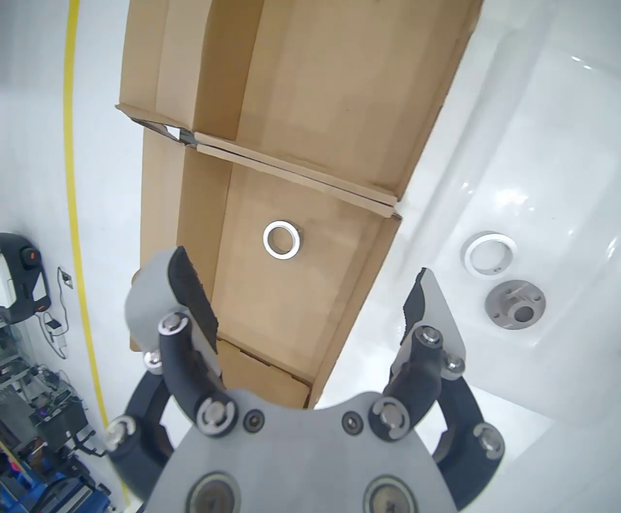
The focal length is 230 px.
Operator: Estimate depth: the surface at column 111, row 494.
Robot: The surface at column 111, row 494 sits about 294.8 centimetres away.
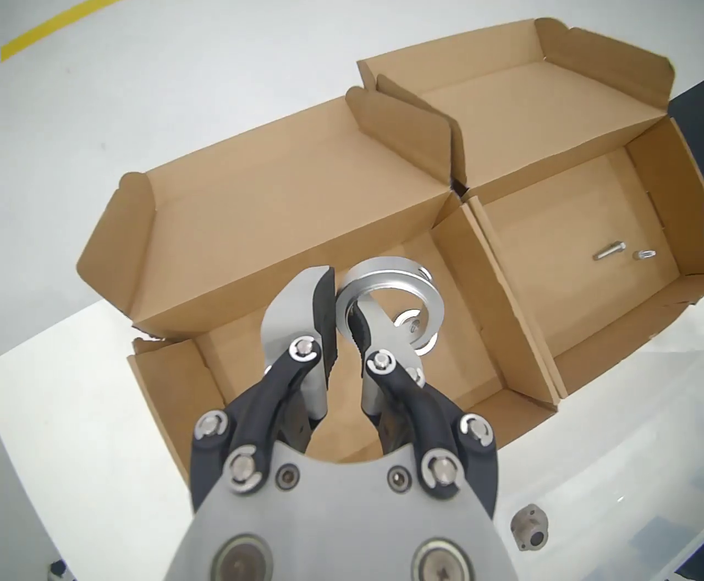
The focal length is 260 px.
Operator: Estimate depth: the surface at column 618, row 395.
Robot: The surface at column 618, row 395 sits about 30.9 centimetres away.
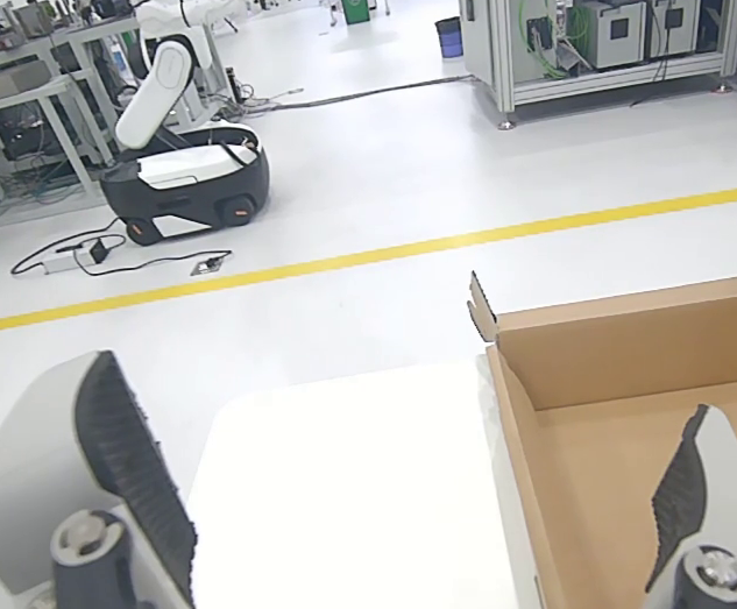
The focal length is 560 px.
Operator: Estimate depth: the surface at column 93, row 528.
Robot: The surface at column 93, row 528 sits about 7.9 centimetres away.
